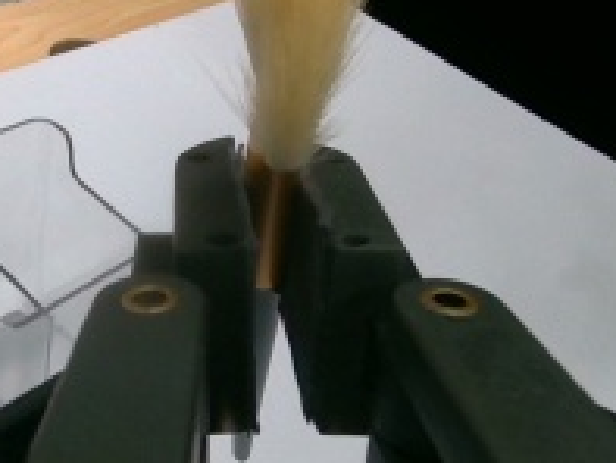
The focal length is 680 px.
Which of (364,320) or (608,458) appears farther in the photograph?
(364,320)

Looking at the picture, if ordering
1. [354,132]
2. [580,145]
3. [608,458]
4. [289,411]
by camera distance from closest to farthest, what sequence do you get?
[608,458], [289,411], [354,132], [580,145]

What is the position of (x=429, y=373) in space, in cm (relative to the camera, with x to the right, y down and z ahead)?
(1.2, 1.5, 7.1)

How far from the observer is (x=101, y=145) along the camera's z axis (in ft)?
1.264

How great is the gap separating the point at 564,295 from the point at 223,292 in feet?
1.214

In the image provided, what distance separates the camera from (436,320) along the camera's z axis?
7.7cm

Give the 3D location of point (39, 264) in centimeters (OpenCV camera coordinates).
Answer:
(-10.8, 1.3, 26.1)

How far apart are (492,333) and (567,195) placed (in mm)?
454

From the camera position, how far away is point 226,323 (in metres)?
0.086

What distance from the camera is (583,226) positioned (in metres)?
0.478

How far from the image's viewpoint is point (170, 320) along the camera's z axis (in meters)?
0.073

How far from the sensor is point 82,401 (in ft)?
0.198

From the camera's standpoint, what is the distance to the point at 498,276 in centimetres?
41.1

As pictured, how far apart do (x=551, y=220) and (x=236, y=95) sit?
22.6 centimetres

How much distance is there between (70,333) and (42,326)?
0.70 inches

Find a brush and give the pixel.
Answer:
[295, 35]

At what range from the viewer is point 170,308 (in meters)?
0.076

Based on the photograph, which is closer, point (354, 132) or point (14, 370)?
point (14, 370)
